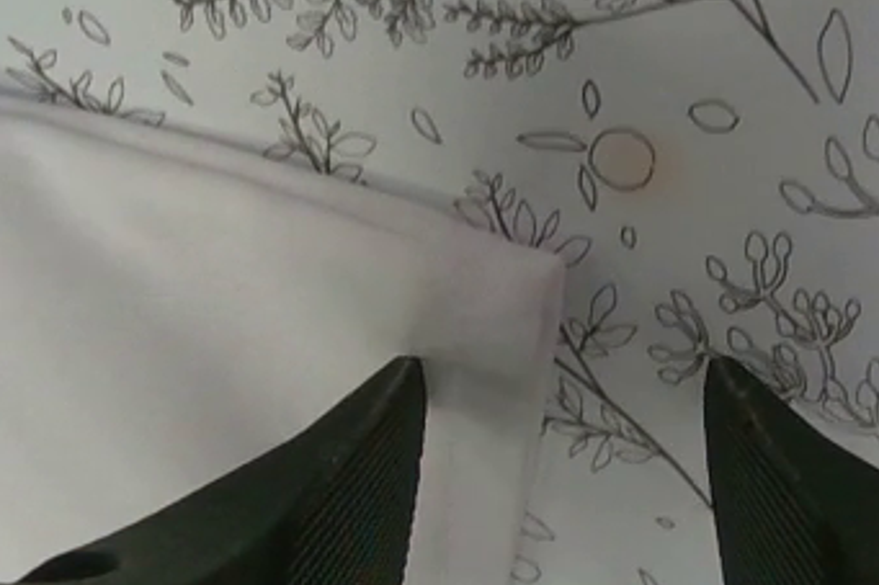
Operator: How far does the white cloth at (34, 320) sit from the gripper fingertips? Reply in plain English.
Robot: From the fingertips, the distance to the white cloth at (34, 320) comes to 9.3 centimetres.
